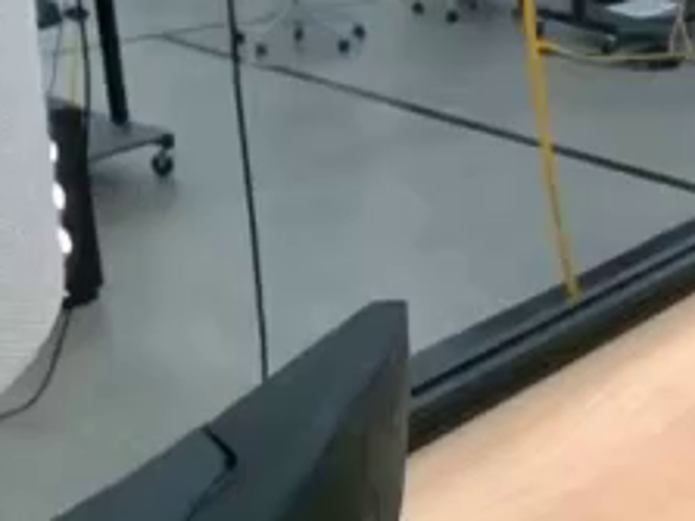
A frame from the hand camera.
How far away from the viewer does the surface at [512, 248] sit?
a) 258 cm b) 495 cm
a) 258 cm
In this image, is the surface at [219, 294] over 130 cm away from the camera?
a) Yes b) No
a) Yes
Straight-line distance, the surface at [219, 294] to the surface at [325, 157]?
a) 96 cm b) 184 cm
a) 96 cm
How far into the scene is the surface at [272, 10], counting from the camera?
a) 866 cm b) 504 cm
b) 504 cm
Need depth of the surface at [335, 301] from the camera.
a) 238 cm b) 58 cm c) 118 cm
a) 238 cm
Could you estimate how far the surface at [325, 157] is from the camera?
a) 329 cm b) 499 cm
a) 329 cm
